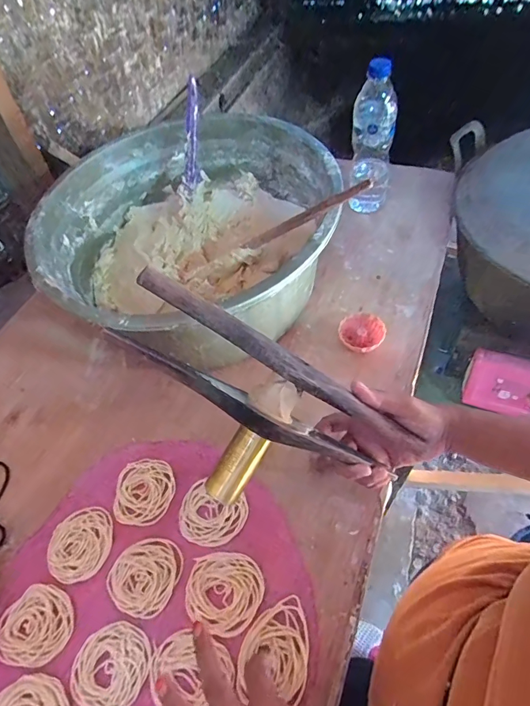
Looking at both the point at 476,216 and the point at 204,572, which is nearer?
the point at 204,572

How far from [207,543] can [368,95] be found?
675 mm

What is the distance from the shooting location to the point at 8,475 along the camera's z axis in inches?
20.95

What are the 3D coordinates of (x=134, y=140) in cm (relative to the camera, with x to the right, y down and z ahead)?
(-21.3, -34.7, 67.8)

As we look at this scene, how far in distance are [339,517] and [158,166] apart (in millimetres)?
624

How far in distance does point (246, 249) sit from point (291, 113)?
187.6 centimetres

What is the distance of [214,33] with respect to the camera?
5.011 feet

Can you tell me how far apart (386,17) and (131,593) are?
2.14 metres

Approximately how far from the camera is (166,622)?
41.8cm

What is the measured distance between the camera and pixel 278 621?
16.09 inches

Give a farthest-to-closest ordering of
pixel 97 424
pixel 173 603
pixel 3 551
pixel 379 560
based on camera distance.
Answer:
pixel 379 560 → pixel 97 424 → pixel 3 551 → pixel 173 603

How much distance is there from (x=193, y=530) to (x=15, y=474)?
10.26 inches

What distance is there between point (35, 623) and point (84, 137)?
102.5 centimetres

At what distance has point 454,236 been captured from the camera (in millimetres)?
648

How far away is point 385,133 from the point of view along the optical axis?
2.078 feet

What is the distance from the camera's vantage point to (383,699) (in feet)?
1.29

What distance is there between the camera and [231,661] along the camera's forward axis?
15.43 inches

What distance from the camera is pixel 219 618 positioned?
1.366 ft

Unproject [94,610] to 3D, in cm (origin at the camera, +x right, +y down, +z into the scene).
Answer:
(-17.7, 26.6, 43.0)

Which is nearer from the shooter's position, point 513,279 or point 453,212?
point 513,279

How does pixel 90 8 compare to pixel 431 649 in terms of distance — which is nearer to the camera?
pixel 431 649

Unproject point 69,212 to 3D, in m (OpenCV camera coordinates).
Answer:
(-0.297, -0.215, 0.634)

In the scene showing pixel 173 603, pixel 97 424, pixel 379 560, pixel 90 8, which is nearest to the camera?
pixel 173 603
